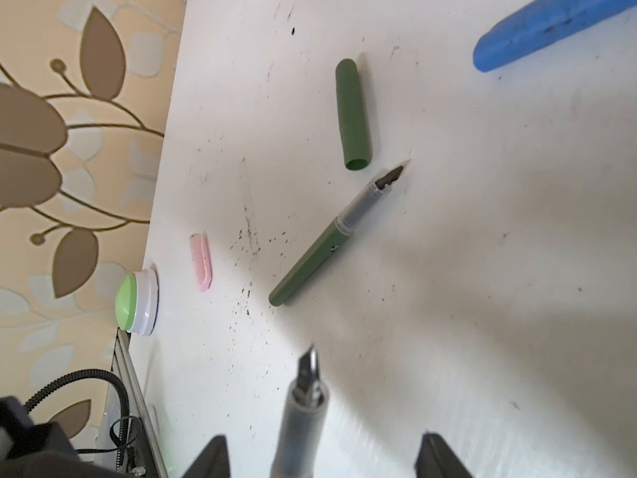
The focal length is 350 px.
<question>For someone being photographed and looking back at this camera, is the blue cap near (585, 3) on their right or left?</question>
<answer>left</answer>
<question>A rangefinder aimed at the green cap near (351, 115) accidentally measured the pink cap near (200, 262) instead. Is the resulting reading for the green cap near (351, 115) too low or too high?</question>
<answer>too high</answer>
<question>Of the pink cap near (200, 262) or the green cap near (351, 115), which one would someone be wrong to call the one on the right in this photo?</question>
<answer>the pink cap</answer>
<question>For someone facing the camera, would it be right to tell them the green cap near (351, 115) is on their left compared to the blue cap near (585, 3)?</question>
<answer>no</answer>
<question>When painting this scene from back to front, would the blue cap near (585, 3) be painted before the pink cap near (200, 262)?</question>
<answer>no</answer>
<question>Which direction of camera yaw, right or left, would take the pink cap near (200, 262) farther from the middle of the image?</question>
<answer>right</answer>
